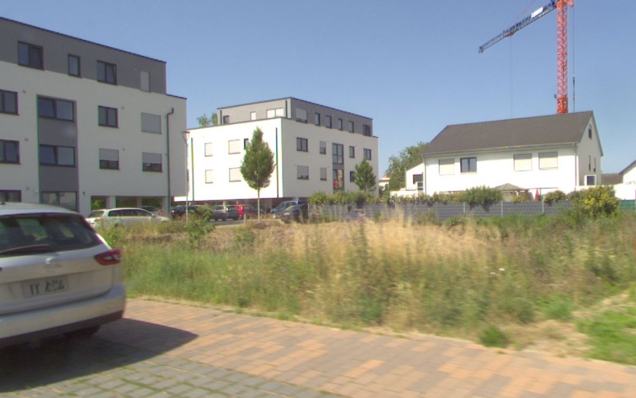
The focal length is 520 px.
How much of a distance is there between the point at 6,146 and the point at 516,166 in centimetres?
3627

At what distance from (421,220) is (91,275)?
29620 millimetres

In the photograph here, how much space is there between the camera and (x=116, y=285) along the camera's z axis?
5405 mm

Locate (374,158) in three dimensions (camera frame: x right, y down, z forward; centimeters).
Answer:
(762, -510, 6794)

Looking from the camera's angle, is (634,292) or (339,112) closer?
(634,292)

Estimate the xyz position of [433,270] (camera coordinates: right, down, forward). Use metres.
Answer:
(1.46, 0.86, 6.35)

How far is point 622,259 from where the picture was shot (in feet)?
32.2

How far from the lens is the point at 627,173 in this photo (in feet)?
192

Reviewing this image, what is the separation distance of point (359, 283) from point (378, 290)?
257 millimetres

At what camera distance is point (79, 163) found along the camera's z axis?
3687 cm

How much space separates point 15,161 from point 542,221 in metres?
31.4

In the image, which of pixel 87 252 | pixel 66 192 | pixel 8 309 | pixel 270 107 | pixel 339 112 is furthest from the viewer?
pixel 339 112

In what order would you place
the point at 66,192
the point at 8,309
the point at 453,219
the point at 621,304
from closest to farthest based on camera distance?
the point at 8,309, the point at 621,304, the point at 453,219, the point at 66,192

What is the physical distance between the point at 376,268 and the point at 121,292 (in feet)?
9.64

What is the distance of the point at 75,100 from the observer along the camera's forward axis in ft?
121

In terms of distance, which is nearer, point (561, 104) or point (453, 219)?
point (453, 219)

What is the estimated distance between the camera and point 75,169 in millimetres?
36630

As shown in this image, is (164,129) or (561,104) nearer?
(164,129)

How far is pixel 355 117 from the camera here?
211ft

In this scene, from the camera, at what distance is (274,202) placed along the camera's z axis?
6506cm

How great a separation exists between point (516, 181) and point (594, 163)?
959 centimetres

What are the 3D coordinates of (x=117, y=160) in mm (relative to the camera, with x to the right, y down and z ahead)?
(-13978, -2631, 39136)

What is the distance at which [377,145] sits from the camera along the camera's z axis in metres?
68.7
